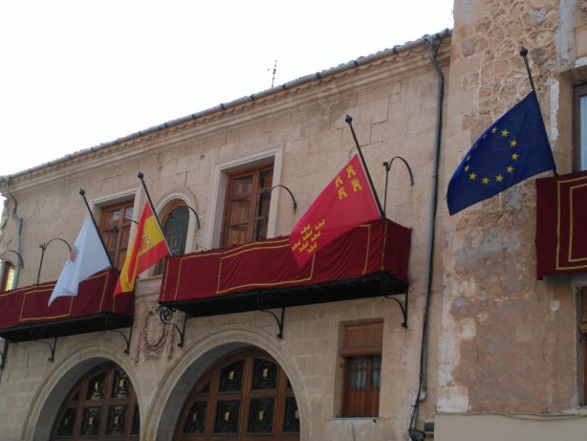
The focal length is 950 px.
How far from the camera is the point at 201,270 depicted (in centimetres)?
1477

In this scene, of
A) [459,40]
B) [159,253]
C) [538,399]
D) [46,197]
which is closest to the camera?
[538,399]

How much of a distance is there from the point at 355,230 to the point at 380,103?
2497 millimetres

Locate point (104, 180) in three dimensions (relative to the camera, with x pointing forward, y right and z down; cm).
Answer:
(1857, -367, -78)

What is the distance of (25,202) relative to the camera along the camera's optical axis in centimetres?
2030

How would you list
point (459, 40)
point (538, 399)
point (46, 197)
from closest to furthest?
point (538, 399), point (459, 40), point (46, 197)

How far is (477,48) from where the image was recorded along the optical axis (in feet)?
41.5

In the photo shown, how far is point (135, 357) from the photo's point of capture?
16226 millimetres

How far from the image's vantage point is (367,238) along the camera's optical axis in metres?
12.7

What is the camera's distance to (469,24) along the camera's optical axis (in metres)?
12.8

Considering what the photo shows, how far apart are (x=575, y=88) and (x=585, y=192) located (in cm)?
169

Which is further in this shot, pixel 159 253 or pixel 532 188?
pixel 159 253

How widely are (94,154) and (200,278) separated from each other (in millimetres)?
5160

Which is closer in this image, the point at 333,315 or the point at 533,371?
the point at 533,371

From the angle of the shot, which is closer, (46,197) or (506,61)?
(506,61)

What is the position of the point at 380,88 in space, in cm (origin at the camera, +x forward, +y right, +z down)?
(1447, 131, -200)

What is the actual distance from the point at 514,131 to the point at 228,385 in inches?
262

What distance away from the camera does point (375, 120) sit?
1433cm

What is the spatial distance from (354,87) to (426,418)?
211 inches

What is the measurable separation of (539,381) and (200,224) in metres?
7.28

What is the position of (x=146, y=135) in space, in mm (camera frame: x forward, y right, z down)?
(17743, -2726, -1581)

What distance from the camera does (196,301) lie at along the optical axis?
1471 cm

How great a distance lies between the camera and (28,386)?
1804 cm
